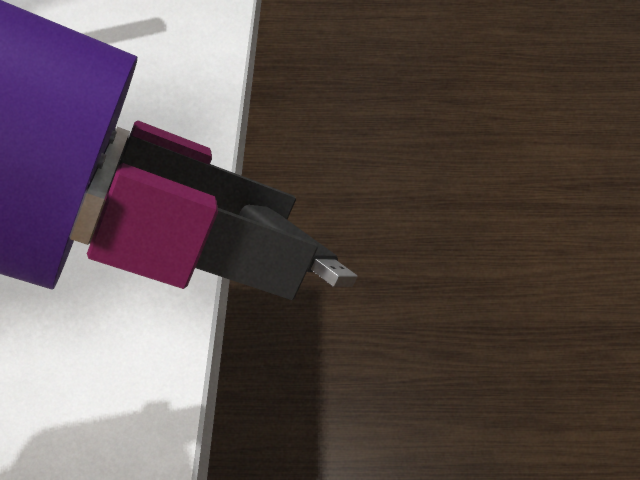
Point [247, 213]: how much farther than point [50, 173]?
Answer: ~2.7 inches
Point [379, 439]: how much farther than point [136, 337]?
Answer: ~32.9 inches
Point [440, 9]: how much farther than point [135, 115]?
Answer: ~67.4 inches
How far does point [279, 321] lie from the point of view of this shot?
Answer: ~53.0 inches
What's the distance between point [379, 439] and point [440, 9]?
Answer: ~58.3 inches
